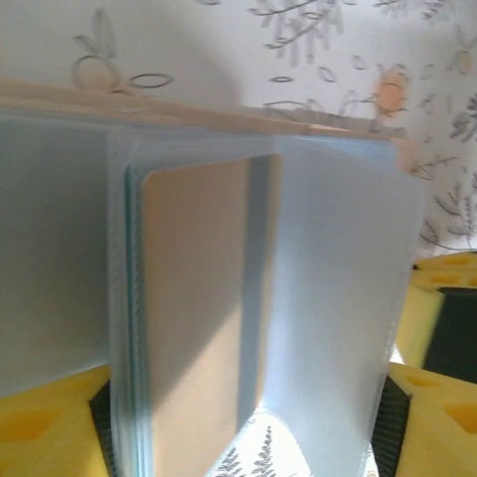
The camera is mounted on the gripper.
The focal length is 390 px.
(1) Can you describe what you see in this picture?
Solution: I see a translucent plastic sleeve or wallet holding a tan card with a grey stripe, with yellow and black gripper fingers at the edges and a white, plant-patterned surface behind.
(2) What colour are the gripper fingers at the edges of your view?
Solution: Yellow and black
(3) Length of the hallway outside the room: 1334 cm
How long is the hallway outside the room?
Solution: The hallway outside the room is 1334 cm long.
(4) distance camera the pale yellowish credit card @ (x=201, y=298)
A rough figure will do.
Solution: 10 centimetres
